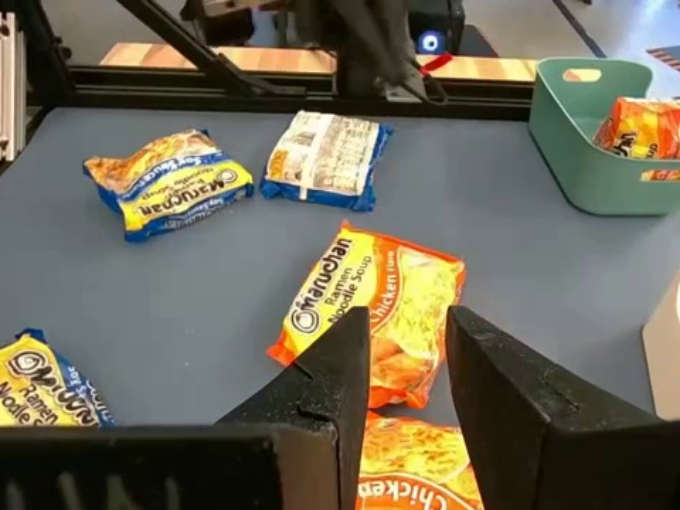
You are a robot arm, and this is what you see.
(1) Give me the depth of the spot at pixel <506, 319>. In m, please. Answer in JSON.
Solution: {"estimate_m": 0.357}
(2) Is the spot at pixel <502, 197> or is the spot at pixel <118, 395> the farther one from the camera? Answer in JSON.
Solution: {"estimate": "spot at pixel <502, 197>"}
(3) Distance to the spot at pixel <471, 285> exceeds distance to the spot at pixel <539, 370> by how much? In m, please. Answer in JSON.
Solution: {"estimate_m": 0.311}
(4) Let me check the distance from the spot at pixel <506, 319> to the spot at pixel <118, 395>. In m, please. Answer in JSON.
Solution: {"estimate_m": 0.284}
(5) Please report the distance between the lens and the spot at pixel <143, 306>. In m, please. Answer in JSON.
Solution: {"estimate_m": 0.366}
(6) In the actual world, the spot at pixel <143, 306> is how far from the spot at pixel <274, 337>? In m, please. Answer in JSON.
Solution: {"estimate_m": 0.106}
